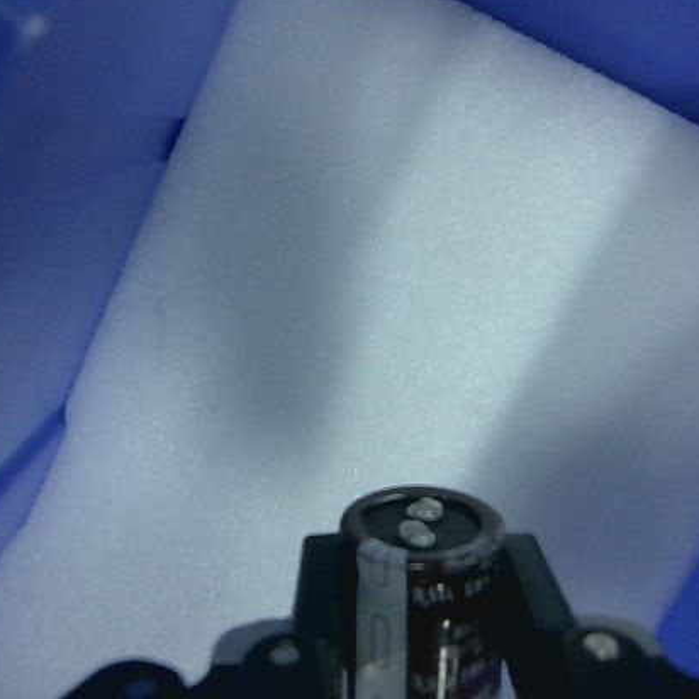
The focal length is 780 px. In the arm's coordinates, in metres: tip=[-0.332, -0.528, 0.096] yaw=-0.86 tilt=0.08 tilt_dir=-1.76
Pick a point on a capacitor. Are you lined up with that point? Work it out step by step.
Capacitor: at (421, 545)
Where the gripper would land: (419, 581)
Offset right in the image ≈ -0.003 m
Offset up in the image ≈ 0.020 m
Image right, in the arm's axes = (cos(yaw), sin(yaw)) = (cos(-0.86), sin(-0.86)) = (0.652, -0.758)
Image up, in the arm's axes = (-sin(yaw), cos(yaw)) = (0.758, 0.652)
Move = offset right * image right + offset up * image up = -0.003 * (0.652, -0.758) + 0.020 * (0.758, 0.652) = (0.013, 0.015) m
Goal = tip + move = (-0.332, -0.528) + (0.013, 0.015) = (-0.319, -0.513) m
Distance to move = sqrt(0.013^2 + 0.015^2) = 0.01985 m
Lined up (within 0.02 m)? 0.01985 < 0.02, so yes
